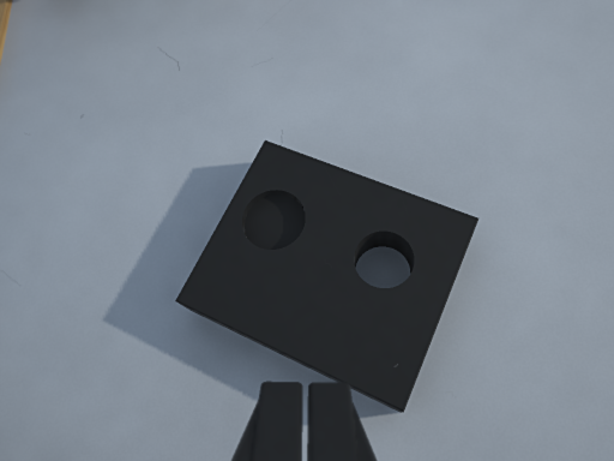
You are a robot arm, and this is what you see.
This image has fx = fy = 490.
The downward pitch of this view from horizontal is 68°.
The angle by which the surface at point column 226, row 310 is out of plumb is 90°.
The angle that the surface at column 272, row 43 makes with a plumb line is 90°.
